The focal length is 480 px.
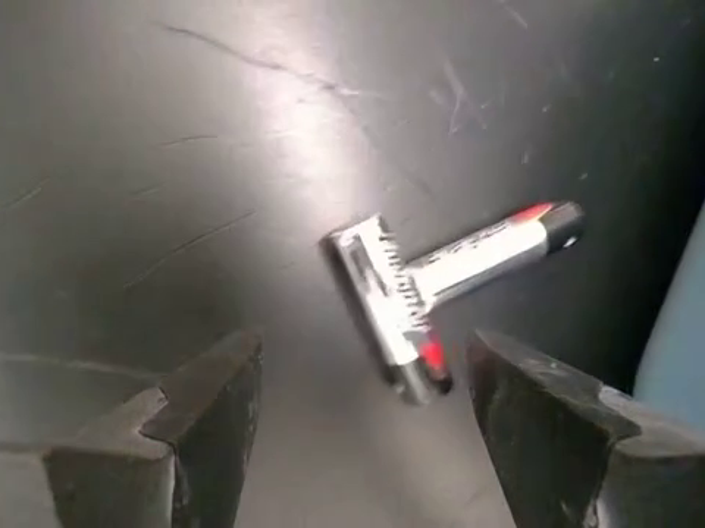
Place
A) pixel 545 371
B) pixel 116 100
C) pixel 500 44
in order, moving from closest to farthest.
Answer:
pixel 545 371, pixel 116 100, pixel 500 44

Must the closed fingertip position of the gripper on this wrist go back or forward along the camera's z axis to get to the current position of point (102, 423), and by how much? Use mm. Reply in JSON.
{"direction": "back", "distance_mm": 49}

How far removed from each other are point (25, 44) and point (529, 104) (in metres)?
0.129

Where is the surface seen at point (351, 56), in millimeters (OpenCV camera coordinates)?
(0, -52, 121)

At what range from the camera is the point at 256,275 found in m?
0.120

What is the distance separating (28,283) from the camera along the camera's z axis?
0.103m

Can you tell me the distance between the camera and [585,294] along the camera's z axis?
0.479 ft

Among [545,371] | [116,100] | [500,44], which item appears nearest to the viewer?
[545,371]

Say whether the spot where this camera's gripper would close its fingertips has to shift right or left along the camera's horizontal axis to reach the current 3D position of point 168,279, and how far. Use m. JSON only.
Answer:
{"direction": "left", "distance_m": 0.047}

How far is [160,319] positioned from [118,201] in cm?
3.0

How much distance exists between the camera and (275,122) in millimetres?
116

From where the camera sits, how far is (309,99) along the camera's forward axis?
0.386ft

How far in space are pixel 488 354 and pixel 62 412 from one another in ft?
0.323

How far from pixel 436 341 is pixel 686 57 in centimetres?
11.7

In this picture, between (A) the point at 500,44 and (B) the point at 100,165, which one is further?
(A) the point at 500,44

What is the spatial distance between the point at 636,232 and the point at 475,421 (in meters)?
0.076

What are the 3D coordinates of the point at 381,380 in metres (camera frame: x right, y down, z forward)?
(0.008, 0.033, 0.134)

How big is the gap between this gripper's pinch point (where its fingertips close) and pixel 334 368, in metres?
0.023

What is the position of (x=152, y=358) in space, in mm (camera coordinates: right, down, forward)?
(-49, 23, 113)

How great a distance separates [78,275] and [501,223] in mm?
107

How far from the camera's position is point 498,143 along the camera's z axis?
0.441 feet

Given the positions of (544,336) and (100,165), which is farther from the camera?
(544,336)

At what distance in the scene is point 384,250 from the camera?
11.9cm

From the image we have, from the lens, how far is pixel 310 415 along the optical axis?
0.129 m

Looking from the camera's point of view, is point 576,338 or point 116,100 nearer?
point 116,100

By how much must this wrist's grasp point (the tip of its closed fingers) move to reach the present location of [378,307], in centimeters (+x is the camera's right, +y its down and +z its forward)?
(0.4, -0.8, 0.9)

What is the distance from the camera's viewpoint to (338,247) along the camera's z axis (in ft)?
0.397
